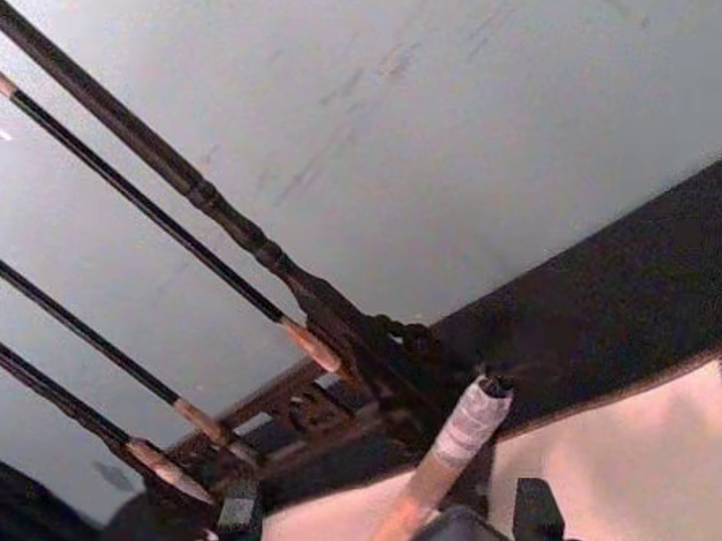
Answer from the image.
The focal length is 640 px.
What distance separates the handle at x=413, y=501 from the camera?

222 mm.

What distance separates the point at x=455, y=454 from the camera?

210 mm.

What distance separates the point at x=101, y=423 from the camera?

440 mm.

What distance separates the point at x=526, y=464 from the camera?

315 mm.

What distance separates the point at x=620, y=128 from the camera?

382 mm.

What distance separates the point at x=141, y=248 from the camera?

578 mm.

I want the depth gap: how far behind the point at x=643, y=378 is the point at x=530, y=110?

96 mm.

